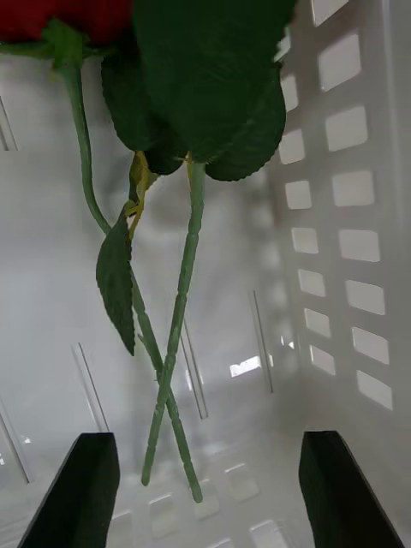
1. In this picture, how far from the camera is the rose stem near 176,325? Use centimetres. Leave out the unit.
19.4
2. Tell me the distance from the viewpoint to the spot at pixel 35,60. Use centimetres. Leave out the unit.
15.8
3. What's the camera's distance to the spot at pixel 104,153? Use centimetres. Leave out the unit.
17.3
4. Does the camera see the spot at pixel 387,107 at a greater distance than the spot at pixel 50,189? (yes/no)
no
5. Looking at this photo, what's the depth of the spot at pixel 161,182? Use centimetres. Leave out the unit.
18.3
